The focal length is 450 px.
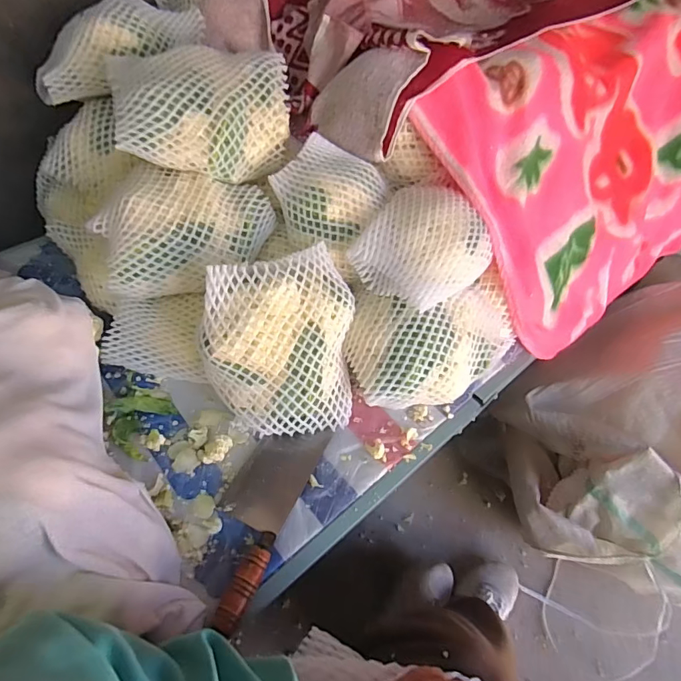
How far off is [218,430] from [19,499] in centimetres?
28.6

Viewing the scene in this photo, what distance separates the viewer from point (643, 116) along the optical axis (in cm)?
87.6

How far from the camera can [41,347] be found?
1.717ft

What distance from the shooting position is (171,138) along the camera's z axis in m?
0.58

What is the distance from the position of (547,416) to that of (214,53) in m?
0.86

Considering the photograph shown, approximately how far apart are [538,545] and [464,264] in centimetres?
56.6

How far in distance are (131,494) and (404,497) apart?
0.65 m

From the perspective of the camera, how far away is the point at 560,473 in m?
1.02

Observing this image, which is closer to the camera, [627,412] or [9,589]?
[9,589]

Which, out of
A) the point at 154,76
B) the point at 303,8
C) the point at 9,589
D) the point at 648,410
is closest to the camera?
the point at 9,589

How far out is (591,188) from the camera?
798mm

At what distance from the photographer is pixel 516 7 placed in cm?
84.8

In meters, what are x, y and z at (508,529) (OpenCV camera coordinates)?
(0.353, 0.401, 0.972)

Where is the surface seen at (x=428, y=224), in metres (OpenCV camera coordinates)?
(0.119, -0.159, 0.619)

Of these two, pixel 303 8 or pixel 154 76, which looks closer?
pixel 154 76

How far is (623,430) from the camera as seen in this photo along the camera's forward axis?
856 millimetres

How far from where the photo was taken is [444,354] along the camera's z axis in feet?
1.99

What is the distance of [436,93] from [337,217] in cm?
22.7

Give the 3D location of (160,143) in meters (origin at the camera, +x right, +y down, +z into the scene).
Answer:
(-0.236, -0.258, 0.576)

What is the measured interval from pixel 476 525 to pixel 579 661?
0.895 feet

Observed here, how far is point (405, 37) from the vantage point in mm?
604

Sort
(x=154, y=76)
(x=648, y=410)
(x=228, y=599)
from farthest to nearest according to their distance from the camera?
(x=648, y=410), (x=154, y=76), (x=228, y=599)

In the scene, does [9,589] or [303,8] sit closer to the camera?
[9,589]
